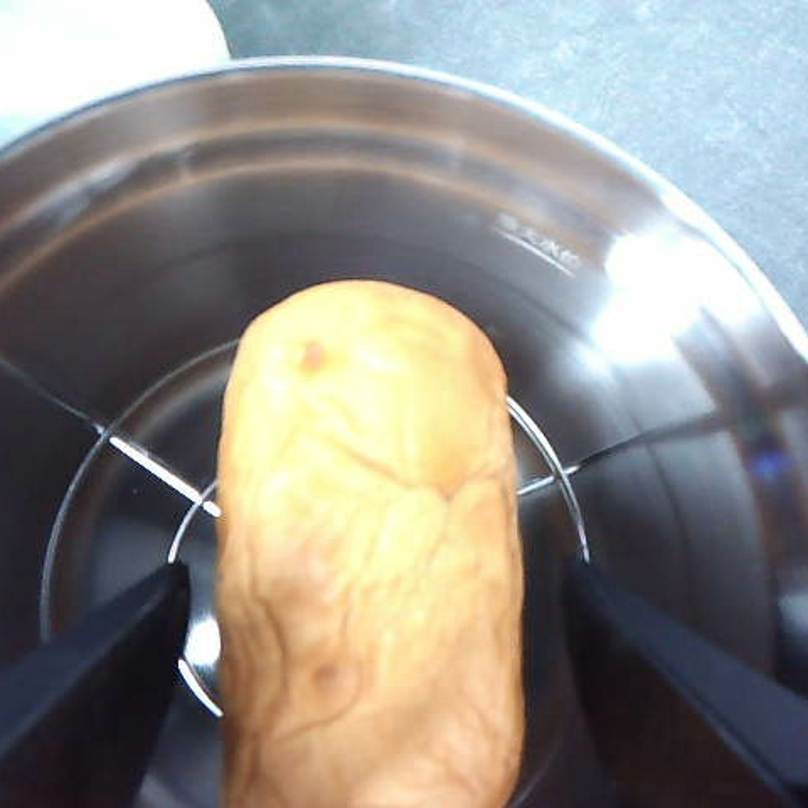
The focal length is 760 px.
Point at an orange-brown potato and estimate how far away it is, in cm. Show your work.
Position in the image: (371, 541)
Opposite edges: (219, 543), (520, 543)
Apparent size = 520 − 219 = 301 px
Physical size ≈ 4.4 cm
Distance = focal length × physical size ÷ apparent size = 760 × 4.4 ÷ 301 = 11.1 cm
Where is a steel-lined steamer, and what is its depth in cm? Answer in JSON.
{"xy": [630, 221], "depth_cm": 11.2}
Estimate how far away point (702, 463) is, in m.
0.117
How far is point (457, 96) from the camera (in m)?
0.112
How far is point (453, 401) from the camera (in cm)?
11.1
